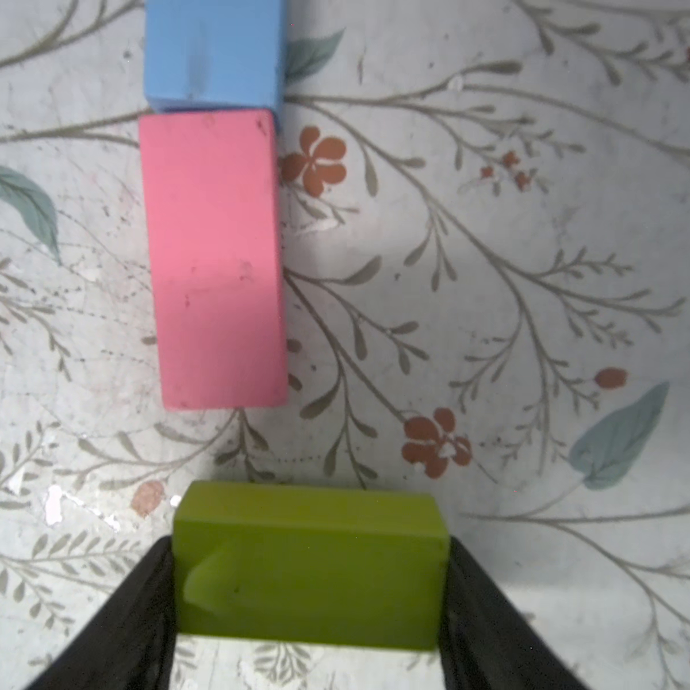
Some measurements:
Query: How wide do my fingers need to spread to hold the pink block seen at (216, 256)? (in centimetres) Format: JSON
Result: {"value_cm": 2.9}
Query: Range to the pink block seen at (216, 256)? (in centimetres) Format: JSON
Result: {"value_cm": 8.5}
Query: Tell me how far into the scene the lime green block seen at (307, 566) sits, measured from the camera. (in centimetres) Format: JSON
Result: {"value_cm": 8.4}
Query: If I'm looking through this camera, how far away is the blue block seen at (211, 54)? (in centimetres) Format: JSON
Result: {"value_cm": 8.1}
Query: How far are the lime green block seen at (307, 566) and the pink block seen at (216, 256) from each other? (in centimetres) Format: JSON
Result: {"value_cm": 6.6}
